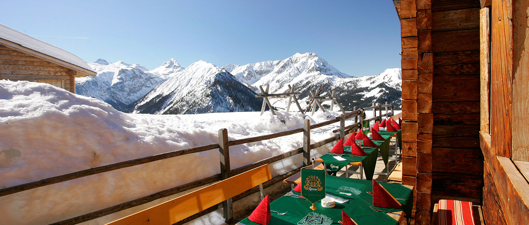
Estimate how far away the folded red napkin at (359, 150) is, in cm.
445.3
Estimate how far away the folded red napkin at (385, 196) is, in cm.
211.7
